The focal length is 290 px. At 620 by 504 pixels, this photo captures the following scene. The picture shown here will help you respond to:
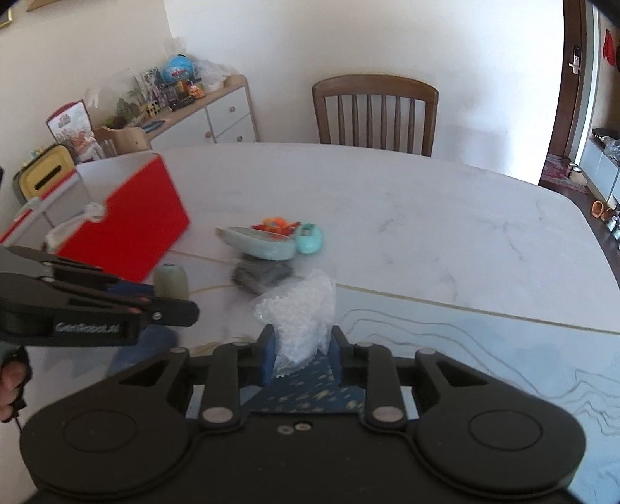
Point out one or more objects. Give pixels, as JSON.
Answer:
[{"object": "clear bag", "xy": [300, 310]}]

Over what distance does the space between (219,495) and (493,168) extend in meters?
1.315

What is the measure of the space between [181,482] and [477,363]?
232mm

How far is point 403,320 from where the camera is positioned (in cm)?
23.6

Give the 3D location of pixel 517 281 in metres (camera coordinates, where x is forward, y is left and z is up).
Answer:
(0.242, -0.222, -0.017)

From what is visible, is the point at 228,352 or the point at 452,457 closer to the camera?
the point at 452,457

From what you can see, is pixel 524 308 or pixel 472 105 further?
pixel 472 105

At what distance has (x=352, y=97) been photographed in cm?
93.0

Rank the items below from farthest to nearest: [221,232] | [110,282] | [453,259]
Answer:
[221,232] → [453,259] → [110,282]

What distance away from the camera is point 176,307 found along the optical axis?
0.179 meters

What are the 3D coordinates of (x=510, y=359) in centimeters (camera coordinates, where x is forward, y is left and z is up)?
(19.0, -17.5, -8.0)

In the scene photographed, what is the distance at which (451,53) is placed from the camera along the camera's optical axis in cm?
71.8

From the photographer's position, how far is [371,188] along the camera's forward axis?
1.245 feet

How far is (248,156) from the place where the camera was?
19.70 inches

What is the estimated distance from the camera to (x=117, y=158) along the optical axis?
1.091 ft

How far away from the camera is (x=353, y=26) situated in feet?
2.507

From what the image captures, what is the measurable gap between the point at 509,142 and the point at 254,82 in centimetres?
109.2

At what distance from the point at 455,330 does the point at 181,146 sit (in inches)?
35.54
